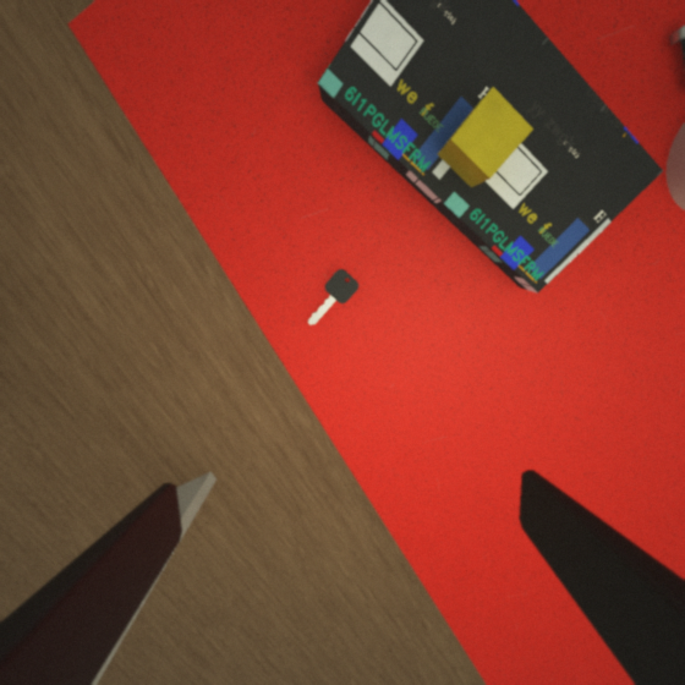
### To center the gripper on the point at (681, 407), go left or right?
right

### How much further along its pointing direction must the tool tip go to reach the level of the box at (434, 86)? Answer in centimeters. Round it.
roughly 16 cm

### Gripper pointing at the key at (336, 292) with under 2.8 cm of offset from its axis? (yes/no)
no

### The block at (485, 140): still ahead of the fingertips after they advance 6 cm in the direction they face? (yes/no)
yes

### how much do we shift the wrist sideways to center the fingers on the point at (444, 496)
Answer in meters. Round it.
right: 0.11 m

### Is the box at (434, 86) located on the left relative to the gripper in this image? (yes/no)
no

